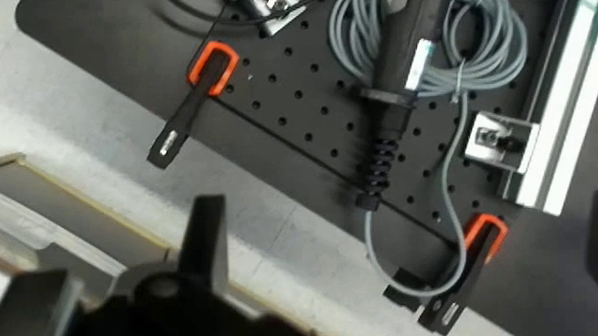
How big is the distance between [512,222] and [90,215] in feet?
2.35

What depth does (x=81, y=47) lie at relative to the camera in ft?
1.74

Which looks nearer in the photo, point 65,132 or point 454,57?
point 454,57

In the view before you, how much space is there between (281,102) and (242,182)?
2.374 feet

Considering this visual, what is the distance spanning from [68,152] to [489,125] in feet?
2.93

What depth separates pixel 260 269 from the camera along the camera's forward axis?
4.197 feet

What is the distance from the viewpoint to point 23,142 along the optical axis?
4.004ft

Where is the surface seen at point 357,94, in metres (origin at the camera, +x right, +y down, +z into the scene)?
(0.049, -0.061, 0.552)

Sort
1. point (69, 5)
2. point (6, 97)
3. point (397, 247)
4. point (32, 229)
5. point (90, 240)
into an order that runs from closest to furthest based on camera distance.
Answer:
point (69, 5) < point (397, 247) < point (32, 229) < point (90, 240) < point (6, 97)

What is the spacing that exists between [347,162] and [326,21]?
118 millimetres

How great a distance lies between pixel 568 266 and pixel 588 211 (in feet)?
0.17

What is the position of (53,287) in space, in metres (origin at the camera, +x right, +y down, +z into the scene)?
(-0.040, 0.020, 0.111)

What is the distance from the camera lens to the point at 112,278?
2.671 feet

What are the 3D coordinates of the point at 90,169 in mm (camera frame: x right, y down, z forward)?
(-386, 2, 1236)

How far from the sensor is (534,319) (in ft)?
1.97

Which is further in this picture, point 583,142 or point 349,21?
point 583,142

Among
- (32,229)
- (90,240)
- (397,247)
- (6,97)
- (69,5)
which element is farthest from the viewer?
(6,97)

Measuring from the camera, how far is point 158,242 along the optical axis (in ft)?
4.04

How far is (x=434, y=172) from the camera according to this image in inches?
22.24

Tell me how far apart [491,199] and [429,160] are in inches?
2.56

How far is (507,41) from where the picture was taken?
21.22 inches

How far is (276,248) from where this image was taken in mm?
1280

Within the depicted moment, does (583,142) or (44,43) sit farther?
(583,142)
